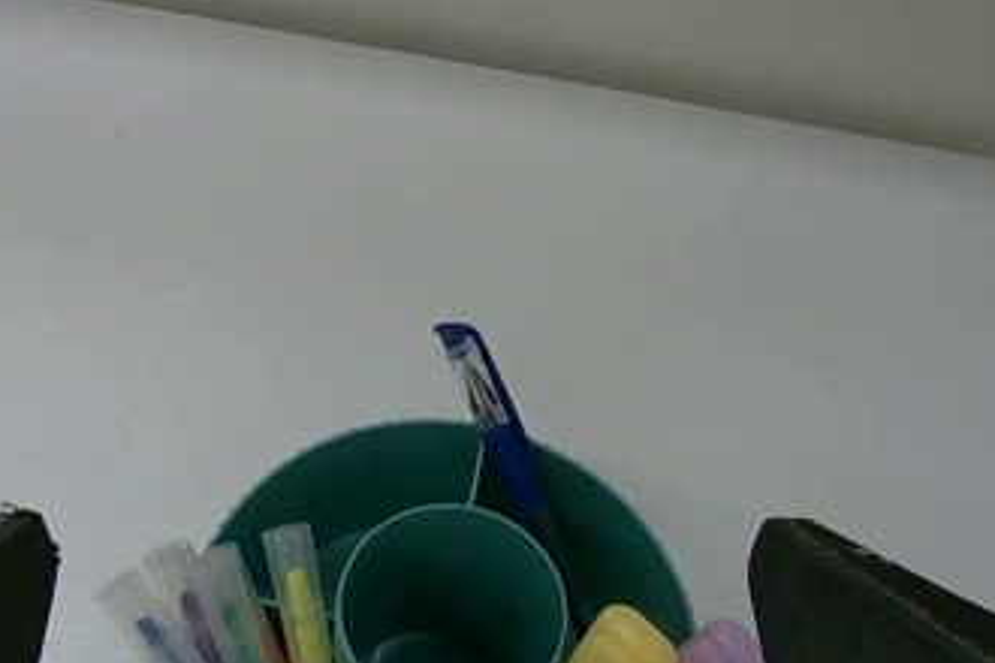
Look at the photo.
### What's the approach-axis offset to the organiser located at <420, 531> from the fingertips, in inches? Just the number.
4

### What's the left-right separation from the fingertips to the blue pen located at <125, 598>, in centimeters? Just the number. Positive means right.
-7

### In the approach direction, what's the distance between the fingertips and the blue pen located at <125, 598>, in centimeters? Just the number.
8

